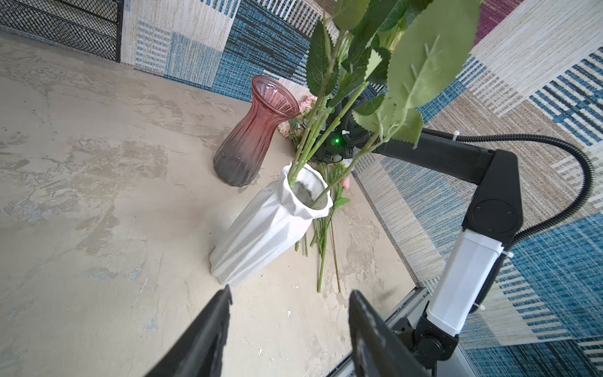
Question: How far does the surface at (x=507, y=158) lie from the point of view of this shot?
A: 18.8 cm B: 31.4 cm
Answer: B

Question: Estimate depth: the surface at (x=86, y=221).
A: 106.2 cm B: 70.2 cm C: 30.7 cm D: 46.4 cm
Answer: C

Question: Which of the surface at (x=343, y=331) or the surface at (x=431, y=177) is the shorter distance from the camera?
A: the surface at (x=343, y=331) B: the surface at (x=431, y=177)
Answer: A

